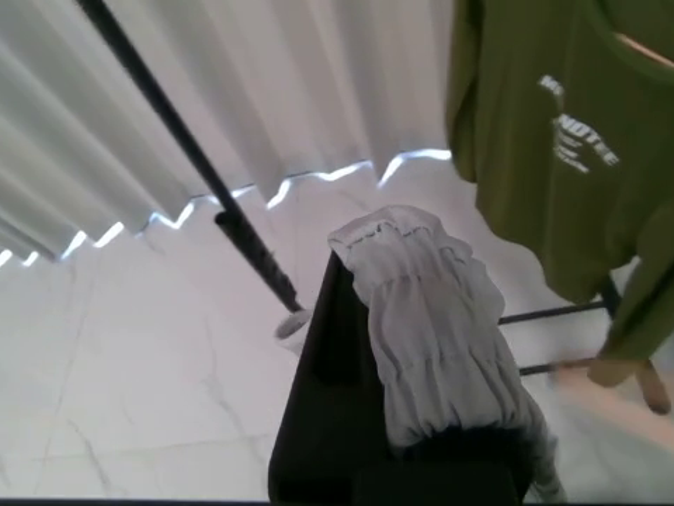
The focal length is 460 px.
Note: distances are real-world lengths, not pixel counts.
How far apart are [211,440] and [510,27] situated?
1182 millimetres

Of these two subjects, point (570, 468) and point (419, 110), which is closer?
point (570, 468)

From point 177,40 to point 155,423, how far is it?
1042mm

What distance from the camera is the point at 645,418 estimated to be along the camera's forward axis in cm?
103.3

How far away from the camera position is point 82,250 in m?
1.724

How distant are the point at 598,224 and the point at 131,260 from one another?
4.958 ft

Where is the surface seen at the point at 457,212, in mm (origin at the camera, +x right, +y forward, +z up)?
(375, 1436, 125)

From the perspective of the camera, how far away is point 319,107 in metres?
1.363

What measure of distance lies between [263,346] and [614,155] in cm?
106.7

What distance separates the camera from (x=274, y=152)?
1.520 metres

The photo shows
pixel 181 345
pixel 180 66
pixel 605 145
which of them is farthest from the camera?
pixel 181 345

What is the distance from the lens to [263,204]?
1635 mm

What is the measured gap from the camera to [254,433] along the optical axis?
4.000 ft

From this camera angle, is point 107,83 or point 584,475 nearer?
point 584,475

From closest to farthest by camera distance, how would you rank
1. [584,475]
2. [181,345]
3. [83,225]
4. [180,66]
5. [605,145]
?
1. [605,145]
2. [584,475]
3. [180,66]
4. [181,345]
5. [83,225]

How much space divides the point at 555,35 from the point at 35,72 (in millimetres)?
1237

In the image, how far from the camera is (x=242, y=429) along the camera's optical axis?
4.041 feet

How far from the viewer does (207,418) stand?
4.172 feet

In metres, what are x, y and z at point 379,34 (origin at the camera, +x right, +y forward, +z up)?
(0.111, 1.181, 0.565)

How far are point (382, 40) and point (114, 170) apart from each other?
946mm

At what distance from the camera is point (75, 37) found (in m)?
1.117

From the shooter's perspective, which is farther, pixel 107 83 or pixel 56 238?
pixel 56 238

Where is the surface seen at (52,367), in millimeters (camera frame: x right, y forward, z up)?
(-940, 1485, -379)
